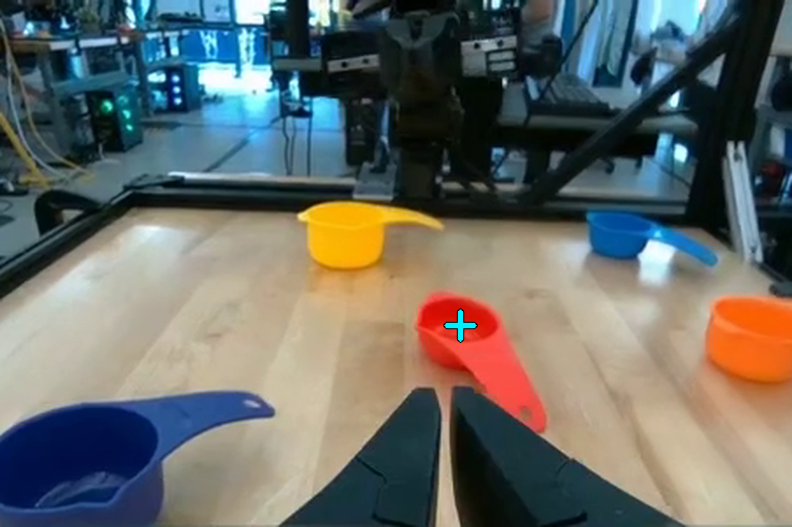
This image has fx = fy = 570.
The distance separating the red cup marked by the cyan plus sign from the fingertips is 336 millimetres.
